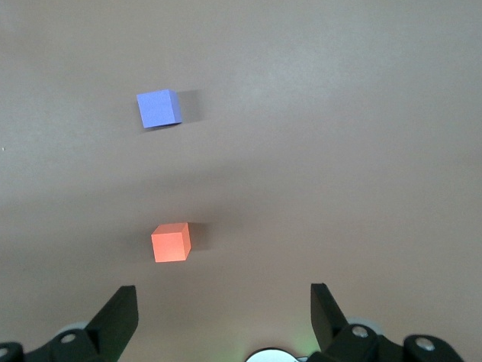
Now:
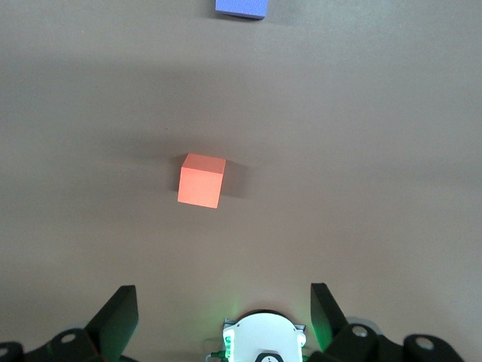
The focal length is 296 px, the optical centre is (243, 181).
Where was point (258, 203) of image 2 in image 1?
[224, 250]
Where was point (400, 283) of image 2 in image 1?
[372, 289]
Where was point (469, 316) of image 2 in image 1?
[452, 305]
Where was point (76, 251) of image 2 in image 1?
hidden
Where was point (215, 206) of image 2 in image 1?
[185, 258]
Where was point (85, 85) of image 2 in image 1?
[80, 196]
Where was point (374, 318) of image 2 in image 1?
hidden
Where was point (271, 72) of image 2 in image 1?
[199, 153]
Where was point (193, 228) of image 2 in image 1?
[181, 285]
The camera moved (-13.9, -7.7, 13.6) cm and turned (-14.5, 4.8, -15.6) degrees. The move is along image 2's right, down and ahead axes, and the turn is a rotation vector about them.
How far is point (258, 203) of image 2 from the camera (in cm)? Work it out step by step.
In image 1: (224, 250)
Lens distortion: small
With the camera's turn undone = (224, 250) rotated by (14.5, -4.8, 15.6) degrees = (192, 164)
Disparity in x = 192 - 258 = -66 px
Pixels from centre = 192 - 243 = -51 px
Depth = (focal length × move right - pixels from centre × move ahead) / disparity = (296 × (-13.9) - (-51) × 13.6) / (-66) = (-4114.4 - (-693.6)) / (-66) = -3420.8 / (-66) = 51.8 cm
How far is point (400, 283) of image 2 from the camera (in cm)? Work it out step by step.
In image 1: (372, 289)
Lens distortion: small
With the camera's turn undone = (372, 289) rotated by (14.5, -4.8, 15.6) degrees = (316, 233)
Disparity in x = 316 - 400 = -84 px
Pixels from centre = 316 - 243 = 73 px
Depth = (focal length × move right - pixels from centre × move ahead) / disparity = (296 × (-13.9) - 73 × 13.6) / (-84) = (-4114.4 - 992.8) / (-84) = -5107.2 / (-84) = 60.8 cm
